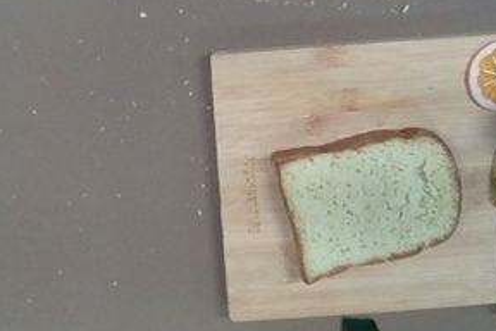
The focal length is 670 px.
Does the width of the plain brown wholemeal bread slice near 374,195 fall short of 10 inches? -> Yes.
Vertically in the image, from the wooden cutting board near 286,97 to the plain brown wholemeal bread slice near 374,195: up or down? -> Down.
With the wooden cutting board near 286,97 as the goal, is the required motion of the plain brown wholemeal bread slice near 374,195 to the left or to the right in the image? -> Left.
